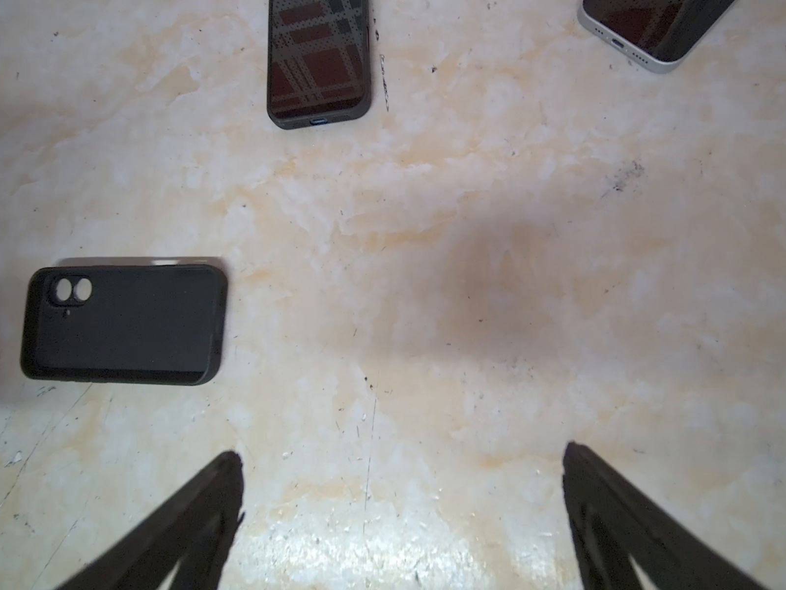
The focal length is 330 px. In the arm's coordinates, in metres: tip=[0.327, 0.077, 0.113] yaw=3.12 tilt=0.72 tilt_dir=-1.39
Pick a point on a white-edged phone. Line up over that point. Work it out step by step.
White-edged phone: pixel (655, 31)
Spot straight below the gripper: (429, 423)
Offset right in the image: about 0.141 m
Offset up in the image: about 0.212 m
Image right, in the arm's axes = (cos(yaw), sin(yaw)) = (cos(3.12), sin(3.12)) = (-1.000, 0.022)
Image up, in the arm's axes = (-sin(yaw), cos(yaw)) = (-0.022, -1.000)
Move = offset right * image right + offset up * image up = 0.141 * (-1.000, 0.022) + 0.212 * (-0.022, -1.000) = (-0.146, -0.209) m
New position = tip + move = (0.327, 0.077) + (-0.146, -0.209) = (0.181, -0.132) m
Distance to move = sqrt((-0.146)^2 + (-0.209)^2) = 0.255 m
Already lined up (within 0.02 m)? 0.255 >= 0.02, so no
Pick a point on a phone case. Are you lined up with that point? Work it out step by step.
Phone case: pixel (125, 322)
Spot straight below the gripper: (429, 423)
Offset right in the image: about -0.211 m
Offset up in the image: about 0.059 m
Image right, in the arm's axes = (cos(yaw), sin(yaw)) = (cos(3.12), sin(3.12)) = (-1.000, 0.022)
Image up, in the arm's axes = (-sin(yaw), cos(yaw)) = (-0.022, -1.000)
Move = offset right * image right + offset up * image up = -0.211 * (-1.000, 0.022) + 0.059 * (-0.022, -1.000) = (0.210, -0.064) m
New position = tip + move = (0.327, 0.077) + (0.210, -0.064) = (0.537, 0.013) m
Distance to move = sqrt(0.210^2 + (-0.064)^2) = 0.220 m
Lined up (within 0.02 m)? 0.220 >= 0.02, so no
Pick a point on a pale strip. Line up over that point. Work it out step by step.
Pale strip: pixel (139, 261)
Spot straight below the gripper: (429, 423)
Offset right in the image: about -0.207 m
Offset up in the image: about 0.101 m
Image right, in the arm's axes = (cos(yaw), sin(yaw)) = (cos(3.12), sin(3.12)) = (-1.000, 0.022)
Image up, in the arm's axes = (-sin(yaw), cos(yaw)) = (-0.022, -1.000)
Move = offset right * image right + offset up * image up = -0.207 * (-1.000, 0.022) + 0.101 * (-0.022, -1.000) = (0.205, -0.106) m
New position = tip + move = (0.327, 0.077) + (0.205, -0.106) = (0.532, -0.029) m
Distance to move = sqrt(0.205^2 + (-0.106)^2) = 0.231 m
Already lined up (within 0.02 m)? 0.231 >= 0.02, so no
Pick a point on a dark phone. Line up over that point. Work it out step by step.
Dark phone: pixel (319, 62)
Spot straight below the gripper: (429, 423)
Offset right in the image: about -0.070 m
Offset up in the image: about 0.225 m
Image right, in the arm's axes = (cos(yaw), sin(yaw)) = (cos(3.12), sin(3.12)) = (-1.000, 0.022)
Image up, in the arm's axes = (-sin(yaw), cos(yaw)) = (-0.022, -1.000)
Move = offset right * image right + offset up * image up = -0.070 * (-1.000, 0.022) + 0.225 * (-0.022, -1.000) = (0.065, -0.227) m
New position = tip + move = (0.327, 0.077) + (0.065, -0.227) = (0.392, -0.150) m
Distance to move = sqrt(0.065^2 + (-0.227)^2) = 0.236 m
Already lined up (within 0.02 m)? 0.236 >= 0.02, so no
